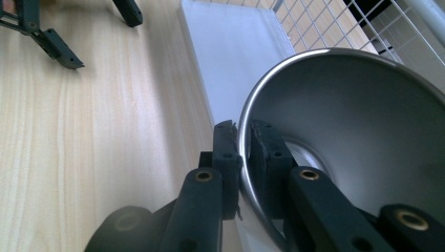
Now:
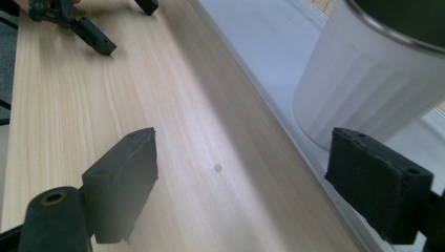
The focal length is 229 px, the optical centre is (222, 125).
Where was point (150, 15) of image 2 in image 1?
[132, 27]
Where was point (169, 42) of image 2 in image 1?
[144, 68]
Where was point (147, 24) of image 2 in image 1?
[125, 38]
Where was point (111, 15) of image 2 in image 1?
[87, 13]
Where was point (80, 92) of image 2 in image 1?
[26, 113]
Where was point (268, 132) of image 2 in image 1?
hidden
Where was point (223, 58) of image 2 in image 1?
[195, 102]
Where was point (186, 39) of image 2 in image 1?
[163, 68]
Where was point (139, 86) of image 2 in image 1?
[97, 119]
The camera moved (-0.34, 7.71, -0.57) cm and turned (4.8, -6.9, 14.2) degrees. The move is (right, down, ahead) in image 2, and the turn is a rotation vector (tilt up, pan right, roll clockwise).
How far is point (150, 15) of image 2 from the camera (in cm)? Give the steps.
In image 1: (132, 27)
Lens distortion: small
Corrected for the turn = (132, 27) rotated by (-4.8, 6.9, -14.2) degrees = (147, 72)
Parallax in y = 72 − 15 = 57 px
Pixels from centre = 72 − 125 = -53 px
Depth = (focal length × move down − pixels from centre × move ahead) ÷ parallax = (229 × 7.71 − (-53) × (-0.57)) ÷ 57 = (1765.59 − 30.21) ÷ 57 = 1735.38 ÷ 57 = 30.4 cm
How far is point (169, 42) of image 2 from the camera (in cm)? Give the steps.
In image 1: (144, 68)
Lens distortion: small
Corrected for the turn = (144, 68) rotated by (-4.8, 6.9, -14.2) degrees = (166, 106)
Parallax in y = 106 − 42 = 64 px
Pixels from centre = 106 − 125 = -19 px
Depth = (focal length × move down − pixels from centre × move ahead) ÷ parallax = (229 × 7.71 − (-19) × (-0.57)) ÷ 64 = (1765.59 − 10.83) ÷ 64 = 1754.76 ÷ 64 = 27.4 cm
